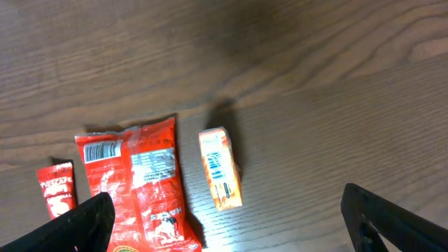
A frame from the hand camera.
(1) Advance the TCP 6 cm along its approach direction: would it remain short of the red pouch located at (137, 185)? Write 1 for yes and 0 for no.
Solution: 1
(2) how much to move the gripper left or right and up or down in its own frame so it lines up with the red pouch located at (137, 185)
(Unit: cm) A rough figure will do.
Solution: 9 to the left, then 8 down
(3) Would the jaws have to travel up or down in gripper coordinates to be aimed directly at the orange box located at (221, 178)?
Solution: down
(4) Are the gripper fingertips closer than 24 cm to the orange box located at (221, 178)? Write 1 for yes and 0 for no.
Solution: 1
